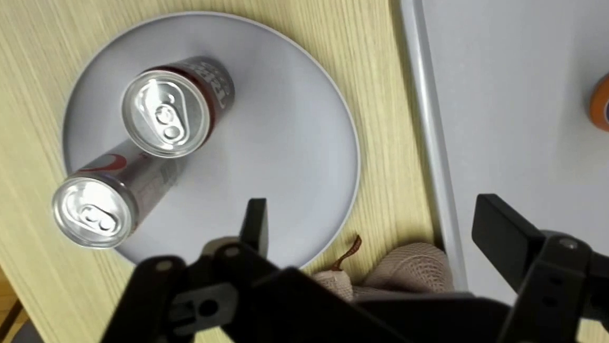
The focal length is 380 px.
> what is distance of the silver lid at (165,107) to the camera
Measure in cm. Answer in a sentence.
The silver lid at (165,107) lies at roughly 23.3 cm from the camera.
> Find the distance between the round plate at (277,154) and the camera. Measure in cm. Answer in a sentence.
The estimated depth of the round plate at (277,154) from the camera is 35.5 cm.
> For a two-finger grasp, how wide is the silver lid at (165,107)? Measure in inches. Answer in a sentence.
The span of the silver lid at (165,107) from edge to edge is 2.1 in.
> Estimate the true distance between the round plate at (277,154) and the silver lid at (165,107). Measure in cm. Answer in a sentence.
Measured point to point, the round plate at (277,154) and the silver lid at (165,107) are 13.9 cm apart.
